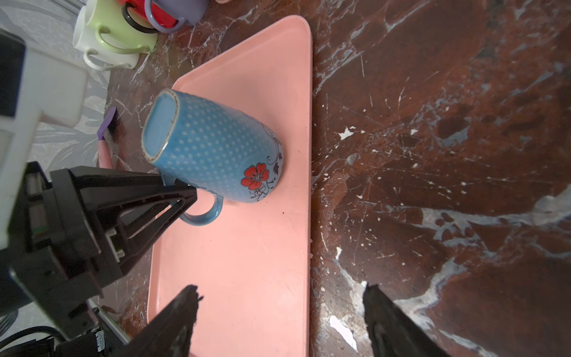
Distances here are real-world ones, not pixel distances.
Q1. How far is the spot at pixel (261, 164) located from the spot at pixel (72, 235)? Use a full sentence.
A1. As the crow flies, the spot at pixel (261, 164) to the spot at pixel (72, 235) is 12.4 cm.

Q2. What's the camera depth reading for the spot at pixel (185, 313)? Use a full sentence.
A2. The camera is separated from the spot at pixel (185, 313) by 8.1 cm.

Q3. Which is closer: the spot at pixel (173, 246), the spot at pixel (261, 164)? Use a full sentence.
A3. For the spot at pixel (173, 246) versus the spot at pixel (261, 164), closer to the camera is the spot at pixel (261, 164).

Q4. Depth reading at the spot at pixel (72, 235)? Use a full sentence.
A4. Looking through the camera, the spot at pixel (72, 235) is about 10.3 cm away.

Q5. What depth does the camera see the spot at pixel (355, 255) at? Use a full sentence.
A5. The spot at pixel (355, 255) lies at roughly 16.8 cm from the camera.

